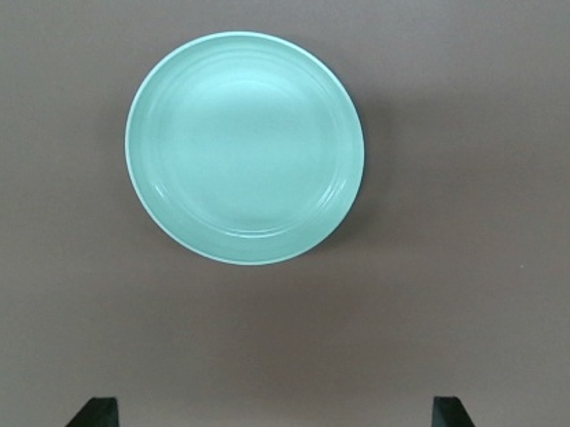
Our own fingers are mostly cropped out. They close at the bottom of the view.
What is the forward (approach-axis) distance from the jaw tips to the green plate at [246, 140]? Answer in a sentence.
The axial distance from the jaws to the green plate is 30.2 cm.

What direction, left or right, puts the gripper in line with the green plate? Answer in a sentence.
To center on the green plate, the arm must translate left.

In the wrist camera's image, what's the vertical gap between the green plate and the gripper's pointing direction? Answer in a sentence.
The up/down move of the end effector in its own frame that lines it up with the green plate is 9.4 cm up.

